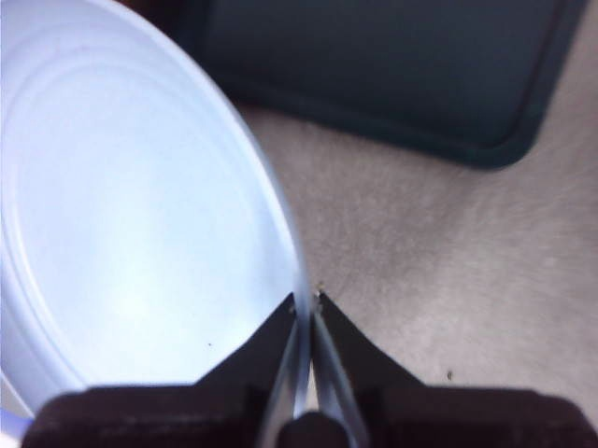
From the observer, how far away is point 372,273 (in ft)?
0.869

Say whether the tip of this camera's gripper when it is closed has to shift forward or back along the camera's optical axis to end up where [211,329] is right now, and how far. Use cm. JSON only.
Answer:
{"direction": "forward", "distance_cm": 3.4}

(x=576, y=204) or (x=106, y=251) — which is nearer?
(x=106, y=251)

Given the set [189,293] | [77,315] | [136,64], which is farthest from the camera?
[77,315]

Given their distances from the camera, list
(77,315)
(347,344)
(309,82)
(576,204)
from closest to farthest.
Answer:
1. (347,344)
2. (77,315)
3. (576,204)
4. (309,82)

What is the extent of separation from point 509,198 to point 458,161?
36mm

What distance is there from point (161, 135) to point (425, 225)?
16.8 cm

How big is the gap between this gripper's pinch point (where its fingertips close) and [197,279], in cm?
5.3

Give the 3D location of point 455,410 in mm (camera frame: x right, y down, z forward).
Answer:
(19, 24, 55)

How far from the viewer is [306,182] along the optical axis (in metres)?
0.278

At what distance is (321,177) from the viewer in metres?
0.276

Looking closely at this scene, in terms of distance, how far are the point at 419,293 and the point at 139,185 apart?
0.567ft

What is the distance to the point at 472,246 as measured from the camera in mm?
252

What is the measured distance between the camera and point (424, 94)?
0.854ft

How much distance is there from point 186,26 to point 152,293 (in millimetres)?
211

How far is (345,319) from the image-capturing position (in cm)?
11.0

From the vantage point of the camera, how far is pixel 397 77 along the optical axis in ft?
0.868

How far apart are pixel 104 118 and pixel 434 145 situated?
0.596ft

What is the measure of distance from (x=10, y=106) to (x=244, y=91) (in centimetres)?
14.4

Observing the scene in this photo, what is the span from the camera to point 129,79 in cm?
14.9

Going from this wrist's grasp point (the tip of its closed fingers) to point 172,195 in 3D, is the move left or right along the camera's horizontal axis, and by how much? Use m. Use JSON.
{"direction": "left", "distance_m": 0.051}

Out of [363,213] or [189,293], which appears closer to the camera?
[189,293]

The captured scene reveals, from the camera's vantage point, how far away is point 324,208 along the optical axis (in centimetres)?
27.4

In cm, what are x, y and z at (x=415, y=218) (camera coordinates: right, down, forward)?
(6.7, -0.2, 26.1)

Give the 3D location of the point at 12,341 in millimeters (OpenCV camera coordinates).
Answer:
(-141, 57, 202)

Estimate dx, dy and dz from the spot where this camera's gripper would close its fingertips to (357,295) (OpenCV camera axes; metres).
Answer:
(0.032, 0.020, 0.133)

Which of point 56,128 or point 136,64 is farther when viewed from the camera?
point 56,128
